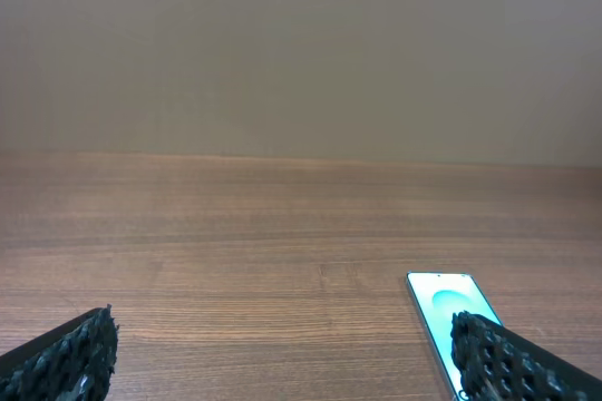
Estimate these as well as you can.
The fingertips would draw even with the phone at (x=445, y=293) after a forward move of 20.8 centimeters.
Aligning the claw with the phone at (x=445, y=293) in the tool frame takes 15.1 centimeters to the right and 16.5 centimeters down.
